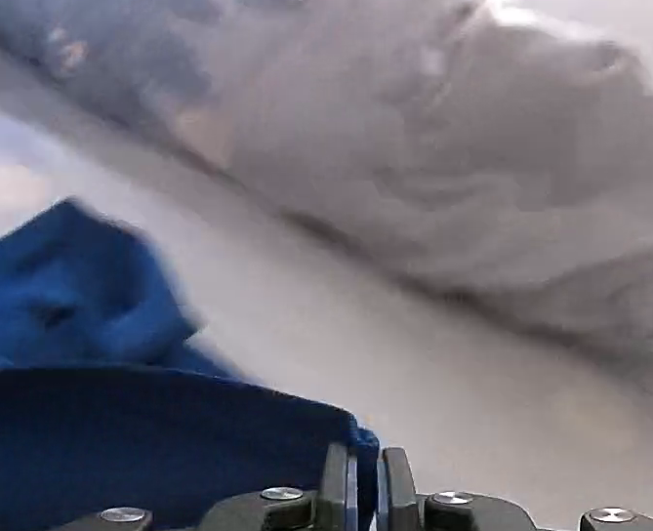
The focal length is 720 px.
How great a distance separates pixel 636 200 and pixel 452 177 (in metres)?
0.20

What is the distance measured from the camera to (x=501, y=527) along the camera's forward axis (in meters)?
0.09

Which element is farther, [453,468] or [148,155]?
[148,155]

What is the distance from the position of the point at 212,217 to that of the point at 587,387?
1.372 ft

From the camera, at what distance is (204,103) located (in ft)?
2.57

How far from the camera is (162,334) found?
491 mm

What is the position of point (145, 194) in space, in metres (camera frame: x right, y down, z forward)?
(-0.180, -0.071, 0.718)

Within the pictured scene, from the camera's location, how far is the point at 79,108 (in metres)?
0.84

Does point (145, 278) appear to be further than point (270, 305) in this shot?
No

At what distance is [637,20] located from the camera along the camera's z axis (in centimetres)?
119.5

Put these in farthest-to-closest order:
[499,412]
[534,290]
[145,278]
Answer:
[534,290] → [499,412] → [145,278]

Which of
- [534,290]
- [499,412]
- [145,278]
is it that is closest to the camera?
[145,278]

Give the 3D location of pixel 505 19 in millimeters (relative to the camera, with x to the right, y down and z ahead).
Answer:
(192, -270, 756)

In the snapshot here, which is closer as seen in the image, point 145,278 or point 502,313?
point 145,278

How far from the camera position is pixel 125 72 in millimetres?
807

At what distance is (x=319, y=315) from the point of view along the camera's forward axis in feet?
2.12

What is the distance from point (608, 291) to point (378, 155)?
0.28 m

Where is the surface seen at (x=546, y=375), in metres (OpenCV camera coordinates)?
(0.220, 0.110, 0.712)

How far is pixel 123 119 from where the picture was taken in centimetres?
82.8

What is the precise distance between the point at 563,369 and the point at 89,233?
0.48 metres

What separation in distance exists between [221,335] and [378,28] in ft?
1.26

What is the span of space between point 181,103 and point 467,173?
319 millimetres

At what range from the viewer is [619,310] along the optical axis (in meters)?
0.74
